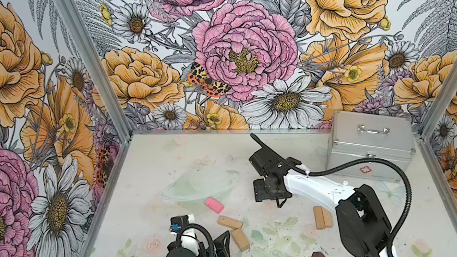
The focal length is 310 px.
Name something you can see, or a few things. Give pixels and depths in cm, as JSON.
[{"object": "pink wood block", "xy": [216, 206], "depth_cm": 101.4}]
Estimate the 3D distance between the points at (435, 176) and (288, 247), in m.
0.611
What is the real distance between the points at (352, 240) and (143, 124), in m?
0.958
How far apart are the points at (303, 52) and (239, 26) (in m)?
0.222
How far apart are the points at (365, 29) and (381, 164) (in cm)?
53.5
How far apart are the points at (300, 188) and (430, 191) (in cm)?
59.4
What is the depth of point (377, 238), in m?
0.634
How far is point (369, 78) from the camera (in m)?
1.095
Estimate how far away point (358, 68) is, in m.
1.063
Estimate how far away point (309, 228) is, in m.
0.974
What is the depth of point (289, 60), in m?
1.041
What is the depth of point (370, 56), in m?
1.028
